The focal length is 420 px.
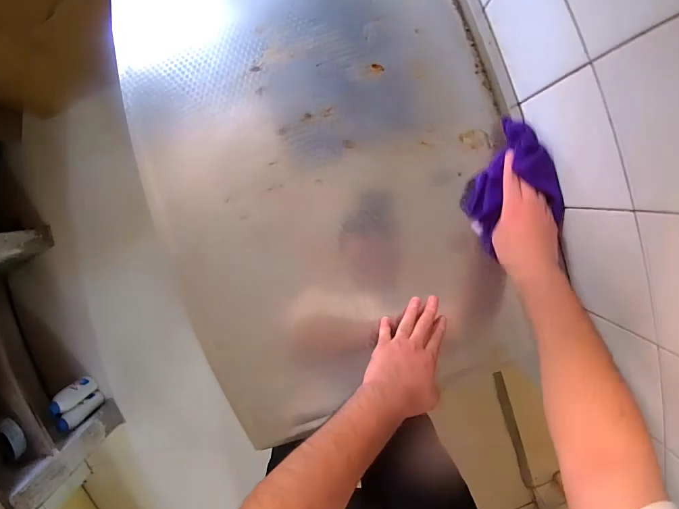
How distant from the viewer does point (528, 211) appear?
47.5 cm

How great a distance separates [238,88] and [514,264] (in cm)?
45.6

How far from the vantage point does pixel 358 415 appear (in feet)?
1.363

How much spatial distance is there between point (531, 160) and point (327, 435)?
396 millimetres

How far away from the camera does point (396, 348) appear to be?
20.42 inches

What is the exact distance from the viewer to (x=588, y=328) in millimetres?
387

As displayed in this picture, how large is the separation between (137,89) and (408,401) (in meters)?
0.614

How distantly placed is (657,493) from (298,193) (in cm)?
57.0

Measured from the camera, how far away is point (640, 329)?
0.363m

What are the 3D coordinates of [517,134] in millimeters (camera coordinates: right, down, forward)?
(225, -160, 489)

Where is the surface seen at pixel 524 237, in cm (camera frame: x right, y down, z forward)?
(22.2, -2.2, 46.7)

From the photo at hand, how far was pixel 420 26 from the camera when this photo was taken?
1.749ft

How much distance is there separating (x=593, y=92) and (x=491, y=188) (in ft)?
0.696

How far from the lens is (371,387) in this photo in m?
0.466

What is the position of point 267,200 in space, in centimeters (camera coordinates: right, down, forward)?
(-10.4, -7.6, 58.6)

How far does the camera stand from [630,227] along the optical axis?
337 mm

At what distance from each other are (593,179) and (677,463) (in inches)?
14.28

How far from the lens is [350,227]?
110.7 centimetres
